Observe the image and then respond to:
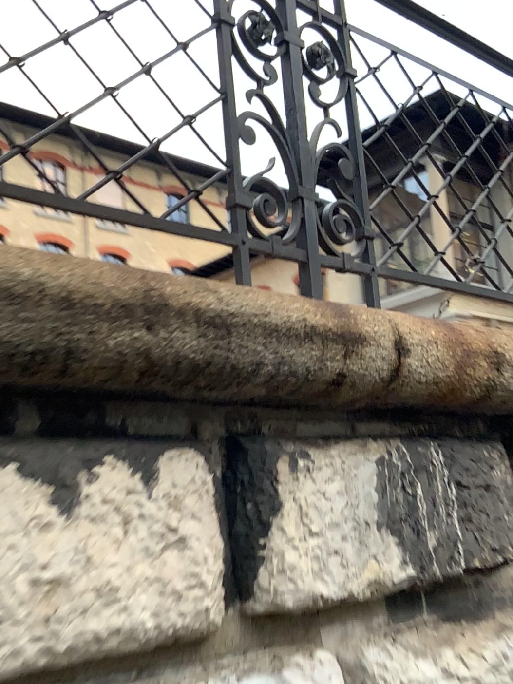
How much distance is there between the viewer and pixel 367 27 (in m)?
2.14

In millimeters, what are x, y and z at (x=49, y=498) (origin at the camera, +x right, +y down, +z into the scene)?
(-293, 223, 1100)

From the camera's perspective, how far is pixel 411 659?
1.50 m

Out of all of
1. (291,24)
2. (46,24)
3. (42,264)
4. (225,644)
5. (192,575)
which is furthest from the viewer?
(291,24)

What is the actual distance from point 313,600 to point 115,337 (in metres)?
0.62

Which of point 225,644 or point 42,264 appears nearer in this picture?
point 42,264

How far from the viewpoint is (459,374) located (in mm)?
1679

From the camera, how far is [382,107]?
2.08m

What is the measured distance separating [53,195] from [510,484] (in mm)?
1339

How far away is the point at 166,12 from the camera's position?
1624 mm

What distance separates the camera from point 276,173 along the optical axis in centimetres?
177

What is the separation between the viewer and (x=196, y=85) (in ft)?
5.37

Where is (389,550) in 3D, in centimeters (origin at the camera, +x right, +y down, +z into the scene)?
(26, 41, 156)

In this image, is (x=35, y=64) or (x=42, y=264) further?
(x=35, y=64)

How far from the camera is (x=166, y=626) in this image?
1.19 metres

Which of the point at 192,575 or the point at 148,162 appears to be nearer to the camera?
the point at 192,575

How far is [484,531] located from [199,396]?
0.84 metres

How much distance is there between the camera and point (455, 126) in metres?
2.31

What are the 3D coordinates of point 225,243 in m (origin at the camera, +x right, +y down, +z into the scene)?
(-0.06, -0.20, 1.59)

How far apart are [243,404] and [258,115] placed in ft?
2.27

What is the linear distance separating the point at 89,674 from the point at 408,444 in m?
0.84

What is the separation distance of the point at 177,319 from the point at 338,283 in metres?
0.70

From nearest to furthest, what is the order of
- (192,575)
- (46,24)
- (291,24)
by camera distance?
(192,575)
(46,24)
(291,24)
